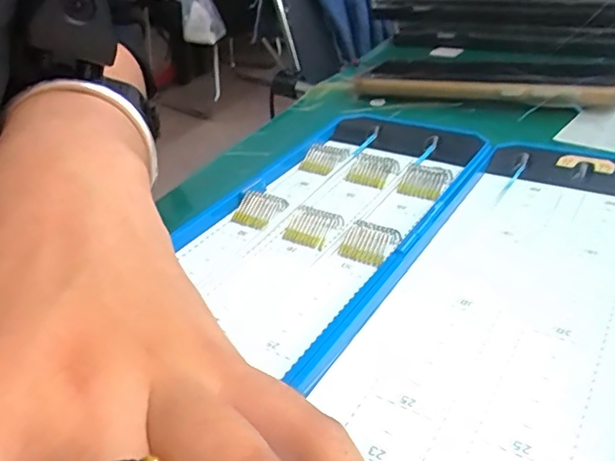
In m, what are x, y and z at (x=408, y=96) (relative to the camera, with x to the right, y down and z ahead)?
(0.068, -0.089, 0.378)

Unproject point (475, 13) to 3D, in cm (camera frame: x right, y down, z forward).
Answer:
(15.3, -19.7, 52.3)

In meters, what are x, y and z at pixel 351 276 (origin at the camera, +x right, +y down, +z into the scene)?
(0.017, 0.018, 0.207)

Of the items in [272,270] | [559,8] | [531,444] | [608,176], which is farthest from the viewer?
[559,8]

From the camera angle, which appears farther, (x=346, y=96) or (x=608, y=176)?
(x=346, y=96)

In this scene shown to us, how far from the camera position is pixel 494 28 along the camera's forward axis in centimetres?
51.9

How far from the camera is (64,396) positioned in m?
0.102

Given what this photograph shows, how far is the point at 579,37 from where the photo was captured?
0.477 meters

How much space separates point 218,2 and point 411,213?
2.628 m

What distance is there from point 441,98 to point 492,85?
32 millimetres

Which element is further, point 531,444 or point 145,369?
point 531,444

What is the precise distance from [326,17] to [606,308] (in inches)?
29.41

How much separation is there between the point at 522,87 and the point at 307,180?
161mm

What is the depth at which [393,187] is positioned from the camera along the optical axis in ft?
0.862

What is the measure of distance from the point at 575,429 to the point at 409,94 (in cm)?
27.6

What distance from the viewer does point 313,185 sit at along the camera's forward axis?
0.270 metres

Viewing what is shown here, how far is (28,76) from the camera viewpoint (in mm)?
221

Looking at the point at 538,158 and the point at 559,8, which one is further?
the point at 559,8

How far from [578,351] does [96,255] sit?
0.144m

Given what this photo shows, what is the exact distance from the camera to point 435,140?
0.295 m

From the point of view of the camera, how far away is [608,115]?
1.109 ft

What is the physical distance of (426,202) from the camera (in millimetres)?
249

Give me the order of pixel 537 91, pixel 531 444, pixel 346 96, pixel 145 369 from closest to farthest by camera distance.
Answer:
1. pixel 145 369
2. pixel 531 444
3. pixel 537 91
4. pixel 346 96
